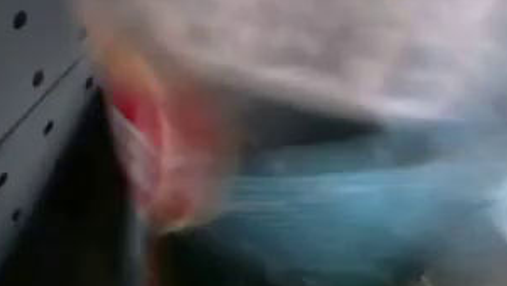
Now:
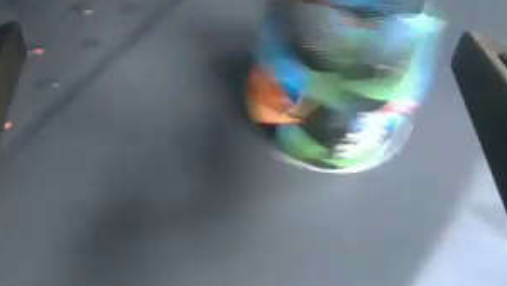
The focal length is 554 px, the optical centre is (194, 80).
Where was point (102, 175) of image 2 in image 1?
out of view
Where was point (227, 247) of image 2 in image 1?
out of view
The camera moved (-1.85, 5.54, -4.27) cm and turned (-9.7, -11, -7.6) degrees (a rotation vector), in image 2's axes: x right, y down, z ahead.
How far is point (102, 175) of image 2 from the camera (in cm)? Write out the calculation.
Same point in image 1: out of view, so can't triangulate
Estimated depth ≈ 22.0 cm
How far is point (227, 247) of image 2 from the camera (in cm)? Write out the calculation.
Same point in image 1: out of view, so can't triangulate
Estimated depth ≈ 20.4 cm
